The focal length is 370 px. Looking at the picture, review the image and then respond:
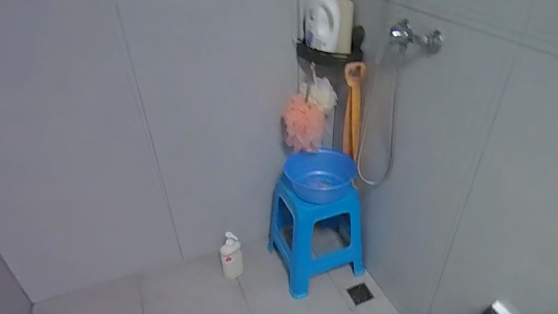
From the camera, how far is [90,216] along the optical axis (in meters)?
1.943

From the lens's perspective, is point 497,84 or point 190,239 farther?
point 190,239

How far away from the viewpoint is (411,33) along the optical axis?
112.2 cm

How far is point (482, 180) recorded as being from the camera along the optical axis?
96.8cm

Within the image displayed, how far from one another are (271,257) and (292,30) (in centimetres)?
113.7

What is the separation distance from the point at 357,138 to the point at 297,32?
0.496 m

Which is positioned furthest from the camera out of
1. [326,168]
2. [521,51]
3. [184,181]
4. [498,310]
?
[184,181]

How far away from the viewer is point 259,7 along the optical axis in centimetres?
158.7

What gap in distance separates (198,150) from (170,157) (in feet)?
0.426

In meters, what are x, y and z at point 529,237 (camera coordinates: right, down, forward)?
(0.651, 0.207, 0.853)

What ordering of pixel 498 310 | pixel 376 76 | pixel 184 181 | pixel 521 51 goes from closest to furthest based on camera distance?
pixel 521 51 → pixel 498 310 → pixel 376 76 → pixel 184 181

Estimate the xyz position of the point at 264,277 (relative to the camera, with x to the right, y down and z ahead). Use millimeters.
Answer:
(-69, 616, 1853)

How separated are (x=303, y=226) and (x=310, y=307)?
380 mm

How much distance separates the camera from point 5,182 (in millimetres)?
1633

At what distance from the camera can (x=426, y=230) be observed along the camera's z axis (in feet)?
4.213

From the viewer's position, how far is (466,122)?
0.974 metres

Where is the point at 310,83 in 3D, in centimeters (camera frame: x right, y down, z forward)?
(14.4, -30.9, 158.1)

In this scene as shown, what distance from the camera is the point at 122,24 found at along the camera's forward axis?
4.830 ft

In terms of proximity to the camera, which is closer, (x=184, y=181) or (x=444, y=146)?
(x=444, y=146)

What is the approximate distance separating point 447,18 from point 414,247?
0.852 metres

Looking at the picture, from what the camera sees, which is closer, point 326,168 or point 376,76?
point 376,76

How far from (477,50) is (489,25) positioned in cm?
6.5

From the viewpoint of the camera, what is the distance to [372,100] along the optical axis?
4.468ft
